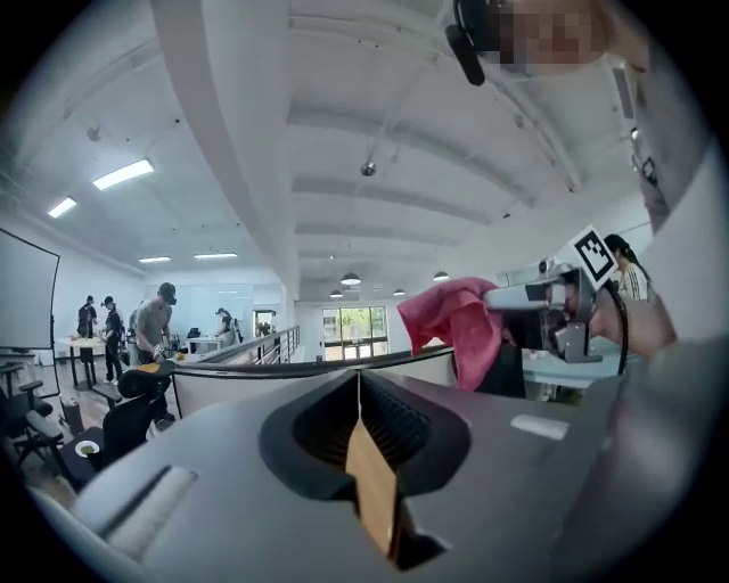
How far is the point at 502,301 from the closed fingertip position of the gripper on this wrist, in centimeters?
17.2

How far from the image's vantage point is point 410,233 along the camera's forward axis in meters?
5.093

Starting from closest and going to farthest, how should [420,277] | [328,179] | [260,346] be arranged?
[260,346] < [328,179] < [420,277]

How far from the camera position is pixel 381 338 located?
6260mm

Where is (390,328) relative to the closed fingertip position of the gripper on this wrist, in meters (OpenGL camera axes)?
(1.123, -1.482, -6.248)

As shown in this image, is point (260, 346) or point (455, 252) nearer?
point (260, 346)

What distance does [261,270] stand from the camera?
4.933 meters

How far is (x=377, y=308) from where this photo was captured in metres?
6.574

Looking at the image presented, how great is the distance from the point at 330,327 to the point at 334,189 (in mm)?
4603

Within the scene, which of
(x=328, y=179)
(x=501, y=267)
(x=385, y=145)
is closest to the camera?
(x=385, y=145)

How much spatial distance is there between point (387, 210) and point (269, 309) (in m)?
4.412

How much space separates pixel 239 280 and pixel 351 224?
12.248 ft

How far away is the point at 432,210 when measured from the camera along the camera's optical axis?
3928mm

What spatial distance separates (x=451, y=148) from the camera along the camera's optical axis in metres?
2.137

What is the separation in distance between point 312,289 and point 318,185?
4142mm

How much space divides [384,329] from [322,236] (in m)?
3.995

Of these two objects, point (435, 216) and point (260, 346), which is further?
point (435, 216)

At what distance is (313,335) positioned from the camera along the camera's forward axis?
606.4 cm

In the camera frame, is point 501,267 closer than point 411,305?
No

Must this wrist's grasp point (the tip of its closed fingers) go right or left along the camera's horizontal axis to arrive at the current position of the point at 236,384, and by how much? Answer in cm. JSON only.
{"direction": "left", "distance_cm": 49.5}

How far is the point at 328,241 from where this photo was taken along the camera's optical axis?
5.074 m

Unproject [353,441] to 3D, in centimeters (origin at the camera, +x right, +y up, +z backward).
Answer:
(-2.4, -56.7, -51.0)

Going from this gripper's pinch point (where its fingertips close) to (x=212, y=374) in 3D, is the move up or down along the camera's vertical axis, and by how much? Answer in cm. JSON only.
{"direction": "down", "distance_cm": 29.5}

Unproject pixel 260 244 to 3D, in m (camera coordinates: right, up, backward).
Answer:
(-1.285, 0.566, -1.992)

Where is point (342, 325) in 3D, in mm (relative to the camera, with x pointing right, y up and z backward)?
(-665, -1365, -6218)

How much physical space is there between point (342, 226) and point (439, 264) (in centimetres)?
439.8

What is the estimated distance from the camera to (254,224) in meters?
1.539
